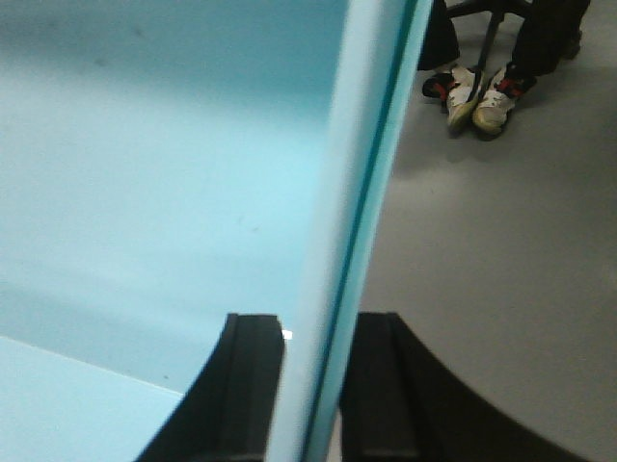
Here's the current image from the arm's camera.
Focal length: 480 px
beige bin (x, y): not in frame
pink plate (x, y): pink plate not visible
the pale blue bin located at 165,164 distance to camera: 21 centimeters
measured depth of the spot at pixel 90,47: 21 centimeters
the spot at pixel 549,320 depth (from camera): 101 centimeters
